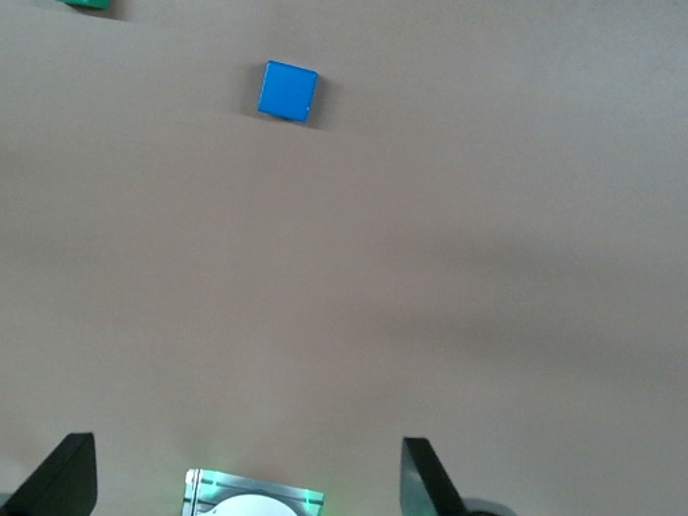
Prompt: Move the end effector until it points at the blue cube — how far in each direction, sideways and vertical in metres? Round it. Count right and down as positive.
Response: [0.01, -0.18]

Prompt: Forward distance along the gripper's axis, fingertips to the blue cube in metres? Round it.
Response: 0.37

